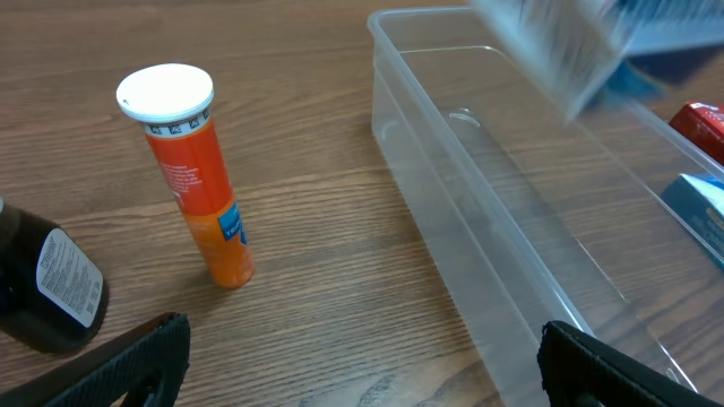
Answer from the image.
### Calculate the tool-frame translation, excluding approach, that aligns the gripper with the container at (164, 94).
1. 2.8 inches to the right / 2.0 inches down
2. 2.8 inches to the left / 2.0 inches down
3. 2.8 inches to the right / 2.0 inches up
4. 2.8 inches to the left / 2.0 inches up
4

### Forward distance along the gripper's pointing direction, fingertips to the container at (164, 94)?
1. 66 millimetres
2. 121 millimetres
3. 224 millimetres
1

